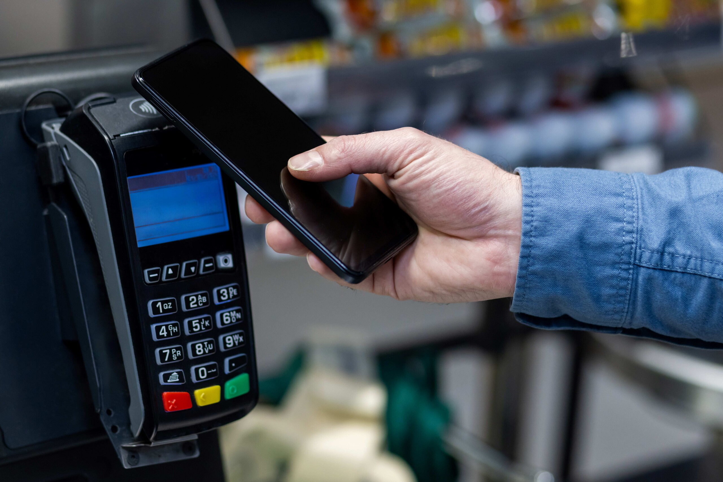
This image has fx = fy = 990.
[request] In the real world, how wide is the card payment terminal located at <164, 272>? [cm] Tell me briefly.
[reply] 6.6 centimetres or so.
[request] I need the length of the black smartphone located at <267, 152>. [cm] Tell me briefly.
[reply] 15.9 centimetres end to end.
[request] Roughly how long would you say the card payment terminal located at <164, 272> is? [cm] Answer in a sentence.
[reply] That's around 17.2 centimetres.
